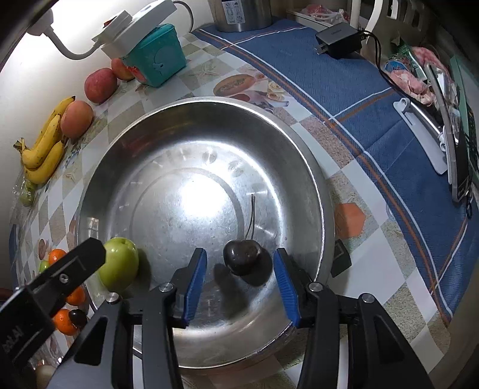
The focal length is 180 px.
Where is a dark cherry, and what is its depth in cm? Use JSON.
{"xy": [240, 254], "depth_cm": 11.9}
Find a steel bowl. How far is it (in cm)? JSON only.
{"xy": [173, 185], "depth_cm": 16.3}
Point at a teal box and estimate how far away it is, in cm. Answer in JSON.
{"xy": [157, 57], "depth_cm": 17.1}
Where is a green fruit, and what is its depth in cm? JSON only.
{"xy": [119, 270], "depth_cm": 12.0}
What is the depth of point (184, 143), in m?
0.17
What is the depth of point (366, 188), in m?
0.13
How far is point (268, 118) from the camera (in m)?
0.13
